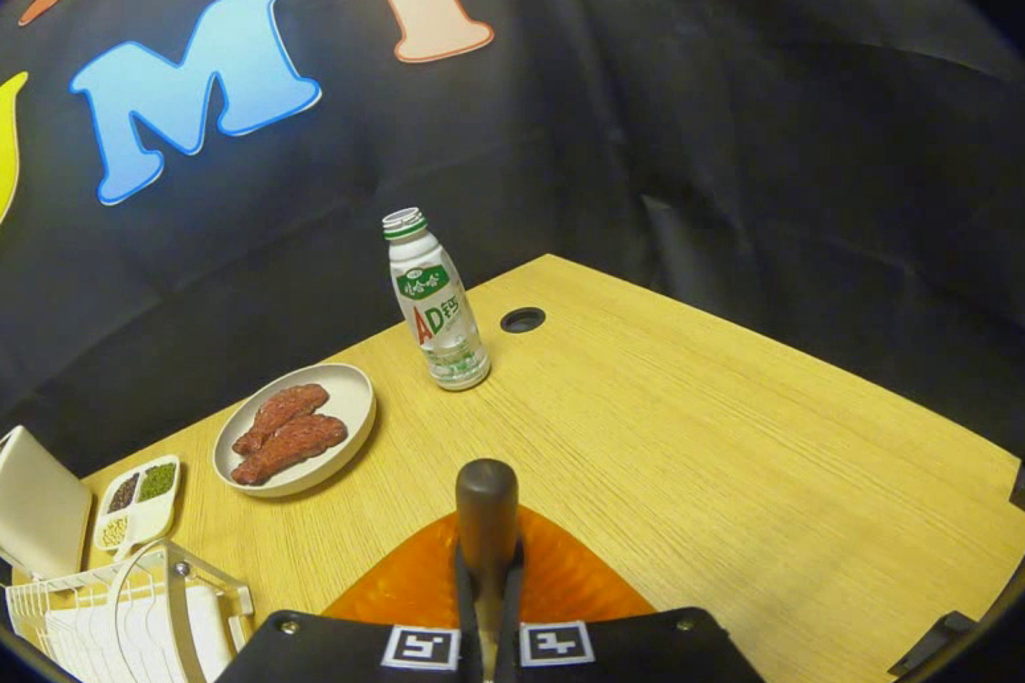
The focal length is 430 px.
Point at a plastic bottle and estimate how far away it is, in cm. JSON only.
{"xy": [437, 305], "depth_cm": 36.2}
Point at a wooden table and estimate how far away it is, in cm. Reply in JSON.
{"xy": [759, 470], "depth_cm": 22.8}
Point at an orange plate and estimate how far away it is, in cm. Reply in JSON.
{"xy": [560, 583], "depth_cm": 9.3}
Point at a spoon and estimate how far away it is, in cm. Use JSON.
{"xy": [488, 510], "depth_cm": 9.4}
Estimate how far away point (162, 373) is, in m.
0.506
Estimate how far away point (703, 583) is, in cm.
17.7
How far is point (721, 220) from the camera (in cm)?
62.1
